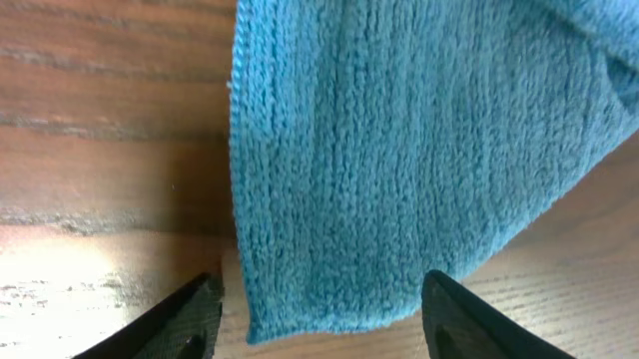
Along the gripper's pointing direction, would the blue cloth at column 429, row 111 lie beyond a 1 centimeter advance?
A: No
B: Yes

B

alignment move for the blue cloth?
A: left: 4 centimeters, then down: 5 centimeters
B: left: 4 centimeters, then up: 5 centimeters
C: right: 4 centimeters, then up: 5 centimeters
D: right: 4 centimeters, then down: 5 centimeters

C

